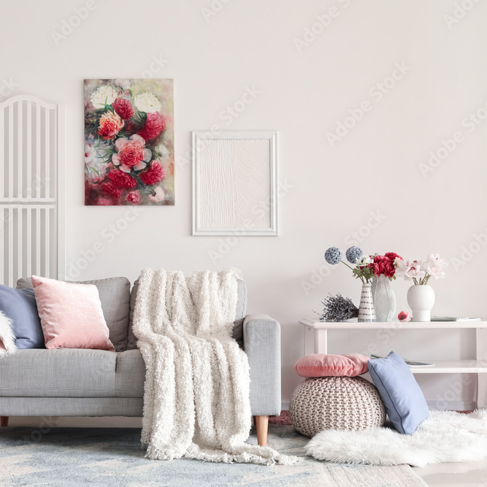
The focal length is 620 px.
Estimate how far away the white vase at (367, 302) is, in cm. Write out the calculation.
Opposite edges: (366, 282), (366, 322)
True size ≈ 23.2 cm
Size in the image = 322 − 282 = 40 px
Depth = focal length × true size / size in the image = 620 × 23.2 / 40 = 359.6 cm
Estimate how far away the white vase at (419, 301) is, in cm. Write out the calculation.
Opposite edges: (420, 284), (420, 321)
True size ≈ 21.7 cm
Size in the image = 321 − 284 = 37 px
Depth = focal length × true size / size in the image = 620 × 21.7 / 37 = 363.6 cm
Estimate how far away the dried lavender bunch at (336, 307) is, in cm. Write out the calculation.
Opposite edges: (322, 310), (358, 310)
True size ≈ 21.4 cm
Size in the image = 358 − 322 = 36 px
Depth = focal length × true size / size in the image = 620 × 21.4 / 36 = 368.6 cm
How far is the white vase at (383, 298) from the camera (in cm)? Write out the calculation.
Opposite edges: (381, 275), (389, 322)
True size ≈ 27.8 cm
Size in the image = √((389 − 381)² + (322 − 275)²) = 48 px
Depth = focal length × true size / size in the image = 620 × 27.8 / 48 = 359.1 cm
